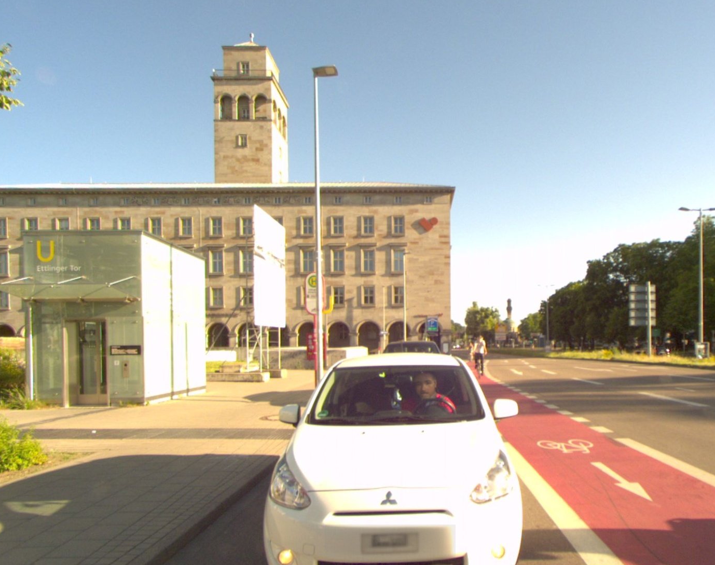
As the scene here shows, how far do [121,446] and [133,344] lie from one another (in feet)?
15.4

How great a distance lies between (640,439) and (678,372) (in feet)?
50.3

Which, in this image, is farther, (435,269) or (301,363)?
(435,269)

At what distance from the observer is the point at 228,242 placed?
59.7 metres

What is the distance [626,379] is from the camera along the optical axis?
1714 centimetres

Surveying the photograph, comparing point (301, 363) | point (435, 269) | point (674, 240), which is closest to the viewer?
point (301, 363)

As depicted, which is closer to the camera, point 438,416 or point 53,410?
point 438,416

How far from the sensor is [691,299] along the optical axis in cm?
4922

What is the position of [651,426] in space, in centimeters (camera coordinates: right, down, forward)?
(554, 266, 784)

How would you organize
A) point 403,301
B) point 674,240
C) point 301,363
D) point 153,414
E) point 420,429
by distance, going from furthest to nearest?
1. point 674,240
2. point 403,301
3. point 301,363
4. point 153,414
5. point 420,429

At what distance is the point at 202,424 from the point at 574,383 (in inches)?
506

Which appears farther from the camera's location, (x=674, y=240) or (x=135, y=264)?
(x=674, y=240)

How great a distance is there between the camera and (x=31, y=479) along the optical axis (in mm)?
6204

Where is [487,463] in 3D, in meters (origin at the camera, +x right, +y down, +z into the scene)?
(0.86, 1.18, 2.87)

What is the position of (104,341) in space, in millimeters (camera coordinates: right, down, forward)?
(-5863, 1494, 12199)

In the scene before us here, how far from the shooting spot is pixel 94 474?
6272 mm

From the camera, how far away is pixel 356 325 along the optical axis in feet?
185

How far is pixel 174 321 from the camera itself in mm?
13727

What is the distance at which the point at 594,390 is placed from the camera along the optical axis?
1372 centimetres

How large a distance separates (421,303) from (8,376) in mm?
43929

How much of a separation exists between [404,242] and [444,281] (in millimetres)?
6556

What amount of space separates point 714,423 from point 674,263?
71.0 metres

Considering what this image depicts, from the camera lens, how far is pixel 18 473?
5993 mm
